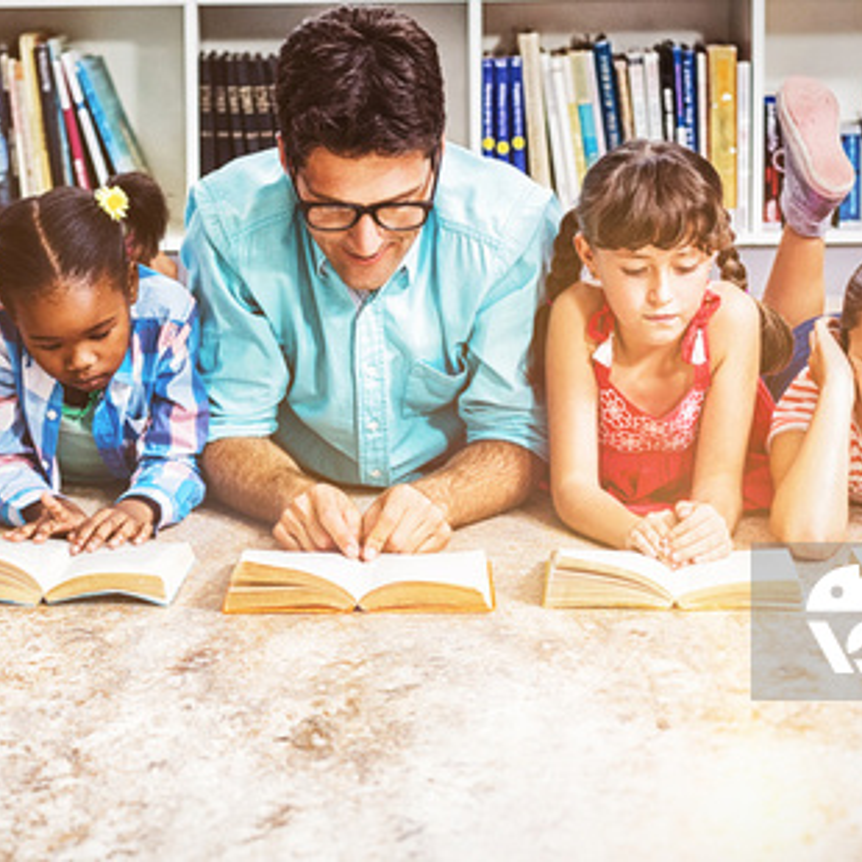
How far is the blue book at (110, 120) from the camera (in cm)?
380.7
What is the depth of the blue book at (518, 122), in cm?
373.8
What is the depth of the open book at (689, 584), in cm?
195.9
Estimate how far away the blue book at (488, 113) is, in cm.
373.8
